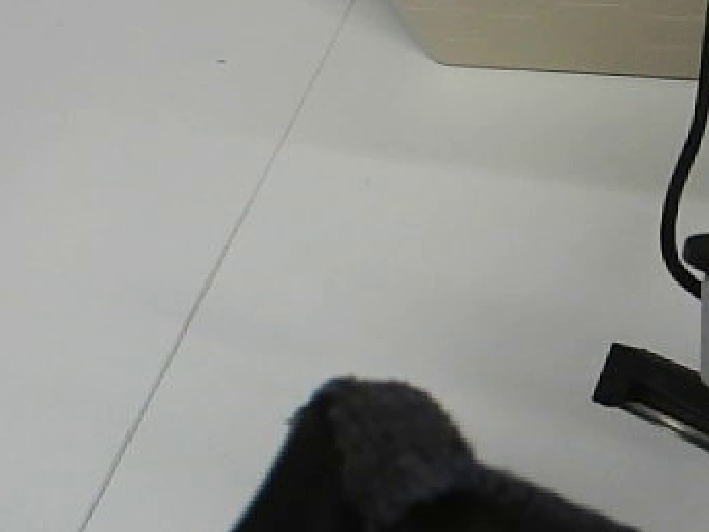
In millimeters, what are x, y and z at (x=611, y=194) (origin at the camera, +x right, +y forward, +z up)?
(162, 641, 46)

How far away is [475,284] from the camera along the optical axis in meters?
0.650

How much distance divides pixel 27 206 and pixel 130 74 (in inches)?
5.63

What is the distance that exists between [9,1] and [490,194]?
582mm

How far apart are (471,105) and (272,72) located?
18.2 cm

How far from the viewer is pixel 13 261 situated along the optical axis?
0.826 m

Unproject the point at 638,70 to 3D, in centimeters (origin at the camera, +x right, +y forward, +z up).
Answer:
(18.6, 66.0, 12.8)

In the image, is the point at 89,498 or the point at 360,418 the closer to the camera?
the point at 360,418

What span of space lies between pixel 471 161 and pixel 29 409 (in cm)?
36.7

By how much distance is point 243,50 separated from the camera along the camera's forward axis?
0.836 meters

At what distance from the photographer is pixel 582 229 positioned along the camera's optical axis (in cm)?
63.8

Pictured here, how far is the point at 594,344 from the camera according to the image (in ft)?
1.974

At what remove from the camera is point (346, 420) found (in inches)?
4.37

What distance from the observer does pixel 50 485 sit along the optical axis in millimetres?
710

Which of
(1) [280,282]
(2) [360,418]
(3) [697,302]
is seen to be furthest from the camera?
(1) [280,282]

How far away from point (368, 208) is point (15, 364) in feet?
0.972

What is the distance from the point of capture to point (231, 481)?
0.656 m

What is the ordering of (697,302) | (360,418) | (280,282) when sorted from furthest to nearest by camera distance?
(280,282), (697,302), (360,418)

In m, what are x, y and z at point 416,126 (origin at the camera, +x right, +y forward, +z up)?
(0.045, 0.728, 0.101)

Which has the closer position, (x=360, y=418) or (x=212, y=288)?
(x=360, y=418)

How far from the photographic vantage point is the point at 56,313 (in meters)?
0.781

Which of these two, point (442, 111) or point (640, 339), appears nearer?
point (640, 339)

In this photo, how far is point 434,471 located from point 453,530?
1.0 cm
